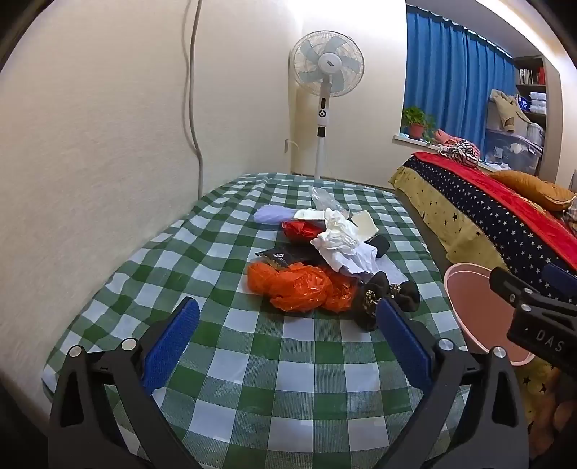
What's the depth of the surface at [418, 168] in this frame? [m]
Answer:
The camera is 0.909 m from the surface at [418, 168].
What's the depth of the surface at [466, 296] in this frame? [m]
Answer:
The camera is 0.348 m from the surface at [466, 296].
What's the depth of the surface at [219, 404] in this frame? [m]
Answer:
The camera is 0.134 m from the surface at [219, 404].
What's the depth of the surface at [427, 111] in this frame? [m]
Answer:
The camera is 1.664 m from the surface at [427, 111].
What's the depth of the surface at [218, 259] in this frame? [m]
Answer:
The camera is 0.297 m from the surface at [218, 259].
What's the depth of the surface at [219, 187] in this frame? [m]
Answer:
The camera is 0.539 m from the surface at [219, 187].
